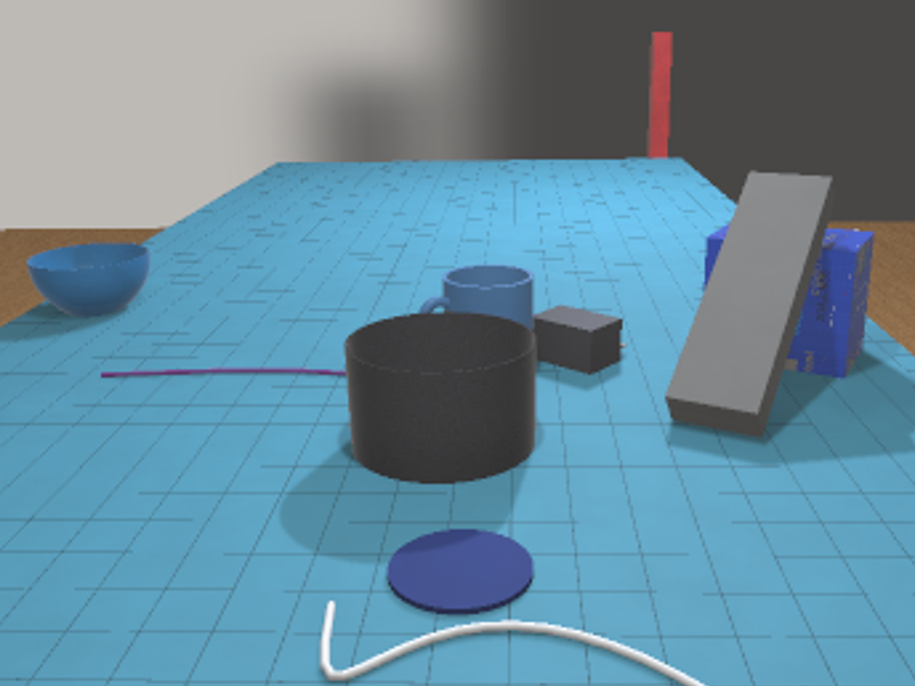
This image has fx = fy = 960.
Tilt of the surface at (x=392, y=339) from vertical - 0 degrees
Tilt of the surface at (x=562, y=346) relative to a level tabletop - 90 degrees
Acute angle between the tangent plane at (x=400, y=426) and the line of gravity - 1 degree
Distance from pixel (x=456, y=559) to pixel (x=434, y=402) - 12 centimetres
